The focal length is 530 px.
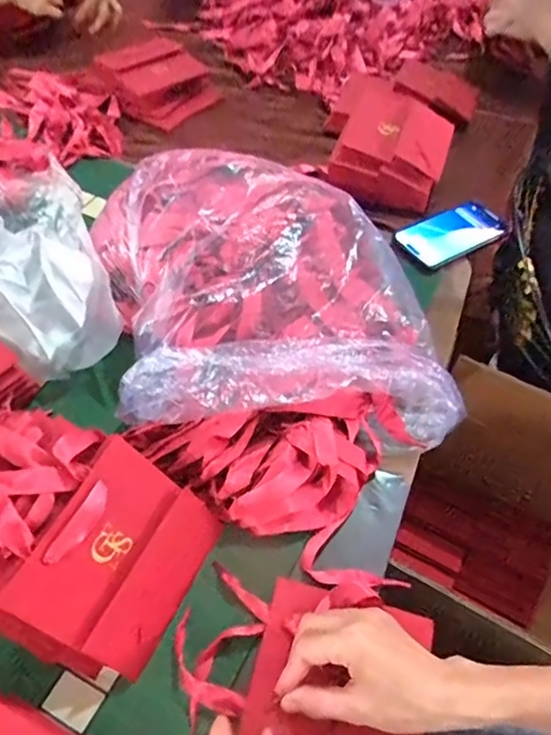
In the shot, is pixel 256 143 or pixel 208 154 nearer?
pixel 208 154

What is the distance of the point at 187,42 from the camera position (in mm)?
990

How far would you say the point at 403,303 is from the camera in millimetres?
532

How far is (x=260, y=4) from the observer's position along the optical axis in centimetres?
106.4

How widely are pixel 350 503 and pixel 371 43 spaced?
36.10 inches

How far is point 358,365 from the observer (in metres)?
0.479

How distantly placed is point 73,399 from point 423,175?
518 mm

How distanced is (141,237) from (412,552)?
623mm

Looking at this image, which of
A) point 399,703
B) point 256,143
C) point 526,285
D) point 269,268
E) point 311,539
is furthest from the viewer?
point 256,143

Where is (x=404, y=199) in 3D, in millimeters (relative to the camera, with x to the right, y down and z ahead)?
(173, -223, 721)

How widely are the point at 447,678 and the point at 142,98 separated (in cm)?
90.0

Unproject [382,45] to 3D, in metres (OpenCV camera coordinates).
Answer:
(0.204, -0.604, 1.039)

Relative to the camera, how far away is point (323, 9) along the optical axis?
100.8 centimetres

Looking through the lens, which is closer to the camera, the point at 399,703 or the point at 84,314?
the point at 399,703

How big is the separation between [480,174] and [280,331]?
663 mm

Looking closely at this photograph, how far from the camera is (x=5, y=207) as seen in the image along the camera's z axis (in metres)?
0.680

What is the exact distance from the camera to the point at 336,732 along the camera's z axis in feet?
1.248

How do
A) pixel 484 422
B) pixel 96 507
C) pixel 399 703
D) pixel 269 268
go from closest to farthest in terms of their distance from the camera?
pixel 399 703
pixel 96 507
pixel 269 268
pixel 484 422

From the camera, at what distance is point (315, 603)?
0.431 metres

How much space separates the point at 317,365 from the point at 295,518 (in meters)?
0.138

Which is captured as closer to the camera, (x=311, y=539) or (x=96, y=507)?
(x=96, y=507)

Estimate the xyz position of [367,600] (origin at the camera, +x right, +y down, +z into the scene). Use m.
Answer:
(0.075, 0.190, 0.421)

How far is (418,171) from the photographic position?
0.709 metres
